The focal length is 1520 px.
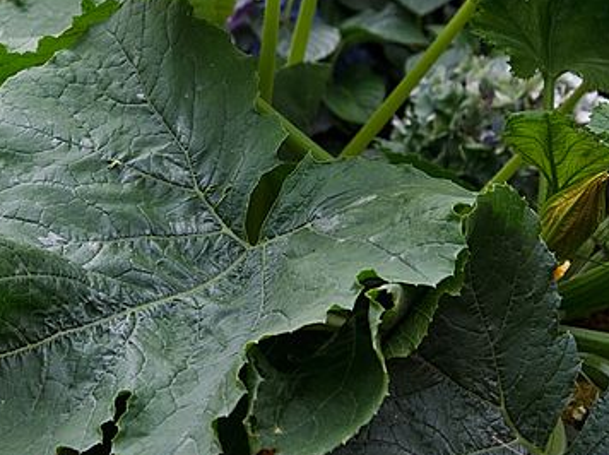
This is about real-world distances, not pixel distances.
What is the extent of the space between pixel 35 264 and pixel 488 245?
391mm

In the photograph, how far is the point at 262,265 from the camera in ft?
4.32

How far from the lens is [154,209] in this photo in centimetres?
136

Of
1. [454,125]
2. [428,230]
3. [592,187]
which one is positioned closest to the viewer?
[428,230]

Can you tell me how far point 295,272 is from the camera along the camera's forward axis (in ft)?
4.21

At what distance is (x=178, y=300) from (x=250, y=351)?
0.32 ft

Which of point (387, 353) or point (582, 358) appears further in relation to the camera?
point (582, 358)

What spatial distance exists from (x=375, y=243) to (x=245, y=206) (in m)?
0.15

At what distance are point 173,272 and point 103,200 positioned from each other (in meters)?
0.09

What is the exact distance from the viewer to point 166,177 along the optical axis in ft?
4.53

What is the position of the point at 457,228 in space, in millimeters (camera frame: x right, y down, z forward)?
(124, 1, 1253)

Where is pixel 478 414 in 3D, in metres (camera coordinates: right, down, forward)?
(0.15, 0.16, 1.31)

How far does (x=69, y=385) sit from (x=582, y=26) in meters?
0.69

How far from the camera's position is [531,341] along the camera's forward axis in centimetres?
131

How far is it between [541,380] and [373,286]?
0.53 feet

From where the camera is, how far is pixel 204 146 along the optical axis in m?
1.40

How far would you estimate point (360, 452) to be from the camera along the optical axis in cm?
128

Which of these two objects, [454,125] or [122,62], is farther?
[454,125]

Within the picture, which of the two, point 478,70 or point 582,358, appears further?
point 478,70

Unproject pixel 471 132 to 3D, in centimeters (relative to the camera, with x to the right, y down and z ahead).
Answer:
(22, -13, 207)

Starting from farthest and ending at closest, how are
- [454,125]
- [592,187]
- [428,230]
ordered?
[454,125] → [592,187] → [428,230]

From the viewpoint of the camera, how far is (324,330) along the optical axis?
1.31 metres

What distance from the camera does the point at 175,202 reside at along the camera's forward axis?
1.37m
